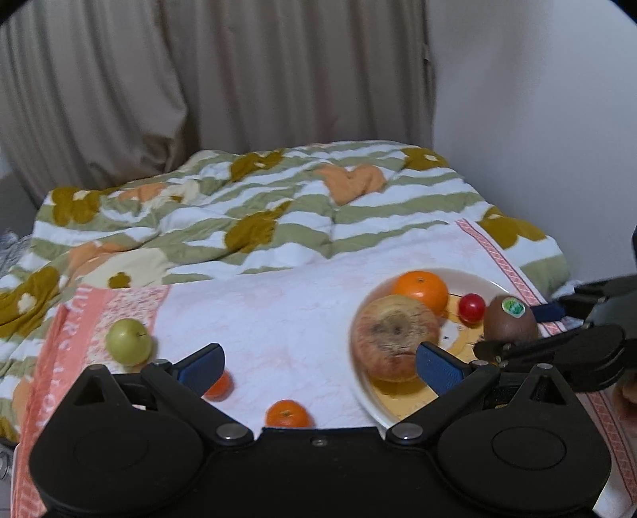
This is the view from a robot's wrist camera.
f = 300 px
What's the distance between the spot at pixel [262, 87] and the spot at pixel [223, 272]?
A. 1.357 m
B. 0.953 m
B. 0.953 m
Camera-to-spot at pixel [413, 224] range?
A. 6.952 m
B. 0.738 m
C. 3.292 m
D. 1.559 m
B. 0.738 m
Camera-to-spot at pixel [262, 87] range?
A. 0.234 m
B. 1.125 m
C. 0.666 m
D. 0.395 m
B. 1.125 m
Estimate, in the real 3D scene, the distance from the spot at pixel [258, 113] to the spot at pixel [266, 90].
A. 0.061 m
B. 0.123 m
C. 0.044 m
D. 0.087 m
B. 0.123 m
